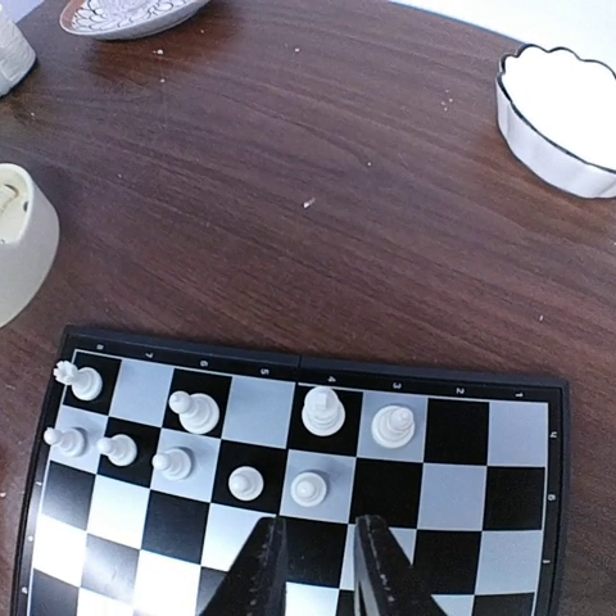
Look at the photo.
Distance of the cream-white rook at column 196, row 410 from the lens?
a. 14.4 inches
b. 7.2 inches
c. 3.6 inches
b
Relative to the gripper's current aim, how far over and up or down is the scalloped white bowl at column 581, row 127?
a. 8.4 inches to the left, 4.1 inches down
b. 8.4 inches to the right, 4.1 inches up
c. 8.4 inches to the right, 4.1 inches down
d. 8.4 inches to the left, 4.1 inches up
b
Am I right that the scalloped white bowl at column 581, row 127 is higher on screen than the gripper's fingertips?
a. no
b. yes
b
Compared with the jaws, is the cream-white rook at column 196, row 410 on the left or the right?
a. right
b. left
b
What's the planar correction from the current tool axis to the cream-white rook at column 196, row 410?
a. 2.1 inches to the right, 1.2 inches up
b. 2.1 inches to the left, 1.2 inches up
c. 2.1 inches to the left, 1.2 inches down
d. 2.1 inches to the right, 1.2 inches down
c
